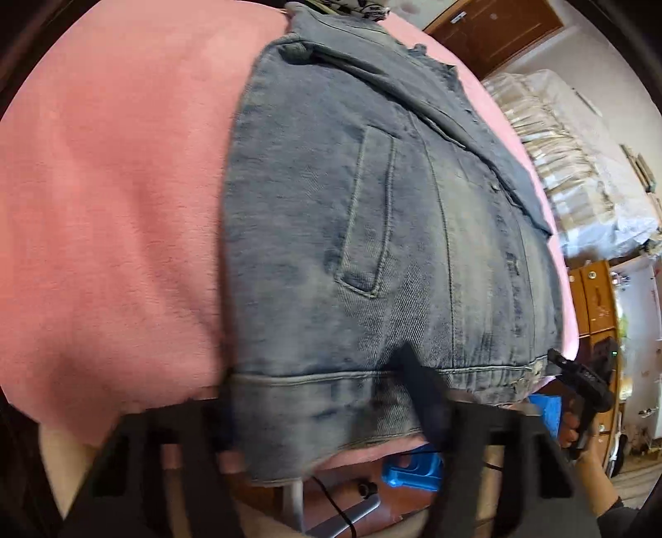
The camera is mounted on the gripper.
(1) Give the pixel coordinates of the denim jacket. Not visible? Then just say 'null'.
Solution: <372, 231>
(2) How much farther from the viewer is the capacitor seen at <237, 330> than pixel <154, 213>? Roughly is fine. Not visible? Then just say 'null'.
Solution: null
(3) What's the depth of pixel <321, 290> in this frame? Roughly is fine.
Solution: Estimated at 100 mm.
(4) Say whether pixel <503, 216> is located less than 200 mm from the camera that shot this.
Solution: No
